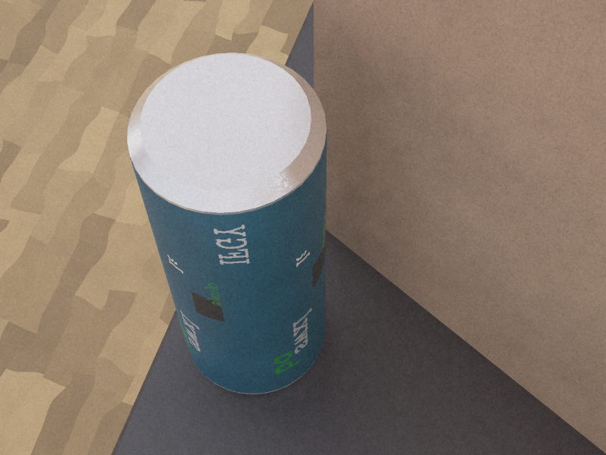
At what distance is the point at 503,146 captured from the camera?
0.255 metres

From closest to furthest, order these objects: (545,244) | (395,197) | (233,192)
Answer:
1. (233,192)
2. (545,244)
3. (395,197)

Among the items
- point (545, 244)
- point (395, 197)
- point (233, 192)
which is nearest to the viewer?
point (233, 192)

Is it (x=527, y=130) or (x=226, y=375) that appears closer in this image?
(x=527, y=130)

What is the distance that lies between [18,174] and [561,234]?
1005 millimetres

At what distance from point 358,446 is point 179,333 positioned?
82 millimetres

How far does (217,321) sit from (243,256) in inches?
1.74

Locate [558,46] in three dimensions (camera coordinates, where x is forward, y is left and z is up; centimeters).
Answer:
(21.4, -5.9, 4.2)

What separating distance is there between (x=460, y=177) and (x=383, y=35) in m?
0.051

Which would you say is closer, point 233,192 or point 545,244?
point 233,192

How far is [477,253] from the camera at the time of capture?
30.3 cm

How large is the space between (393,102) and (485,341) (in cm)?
10.9

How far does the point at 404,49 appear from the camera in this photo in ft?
0.847

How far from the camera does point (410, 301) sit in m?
0.363

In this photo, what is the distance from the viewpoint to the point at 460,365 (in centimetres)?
34.9

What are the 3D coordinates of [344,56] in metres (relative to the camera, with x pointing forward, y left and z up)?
(0.283, -0.013, 0.052)

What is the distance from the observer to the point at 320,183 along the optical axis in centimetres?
25.1

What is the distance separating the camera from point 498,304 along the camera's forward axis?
316mm

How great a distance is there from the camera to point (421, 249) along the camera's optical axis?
33.1 cm

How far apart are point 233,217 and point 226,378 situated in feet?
0.367

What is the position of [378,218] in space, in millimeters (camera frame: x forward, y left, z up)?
(339, -28, 3)

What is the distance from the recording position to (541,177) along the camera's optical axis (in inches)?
9.89

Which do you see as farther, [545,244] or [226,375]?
[226,375]
